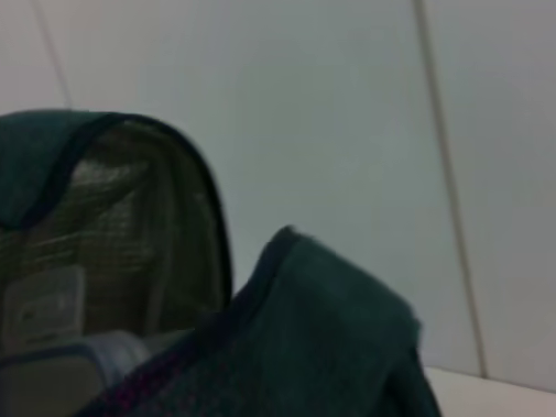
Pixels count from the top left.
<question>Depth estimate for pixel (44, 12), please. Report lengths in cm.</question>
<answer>53.6</answer>
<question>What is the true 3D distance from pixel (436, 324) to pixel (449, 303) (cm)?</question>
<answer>2.0</answer>
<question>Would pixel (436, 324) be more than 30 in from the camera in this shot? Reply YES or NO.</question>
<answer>NO.</answer>
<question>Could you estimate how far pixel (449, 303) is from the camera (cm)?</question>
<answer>39.7</answer>
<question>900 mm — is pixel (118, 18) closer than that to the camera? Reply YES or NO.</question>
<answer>YES.</answer>
